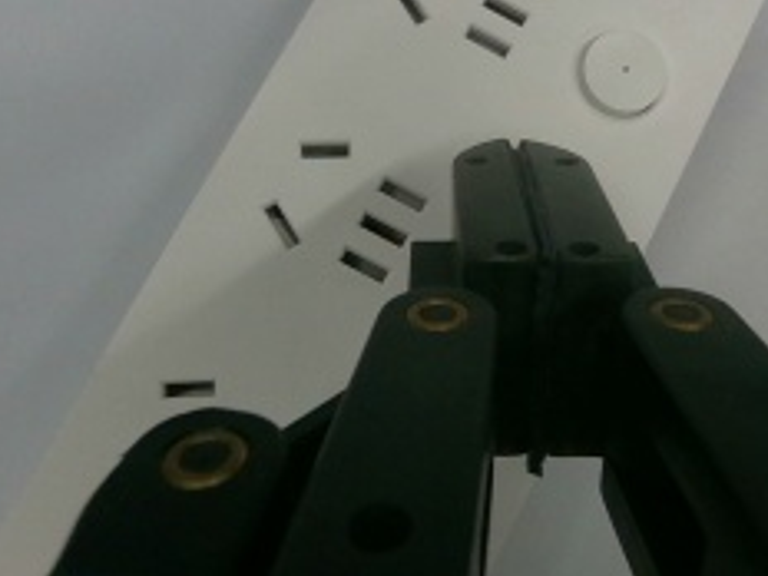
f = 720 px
Input: Before I do anything, I need to know how wide the round button is. Report lengths in metres.
Output: around 0.015 m
Input: Could you tell me how far apart the round button at (624, 74) and the white power strip at (491, 87) really are? Report lengths in metres.
Output: around 0.022 m
Input: camera to the white power strip distance pls
Report lengths in metres.
Output: around 0.120 m
